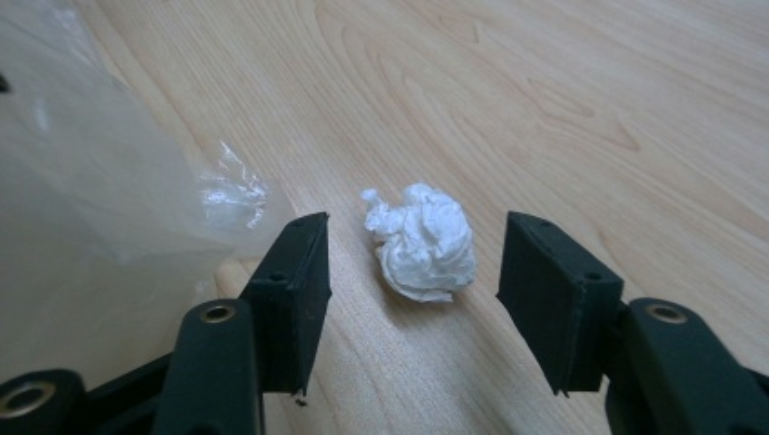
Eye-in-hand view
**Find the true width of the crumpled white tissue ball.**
approx. 2.9 centimeters

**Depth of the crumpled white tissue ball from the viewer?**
approx. 11.8 centimeters

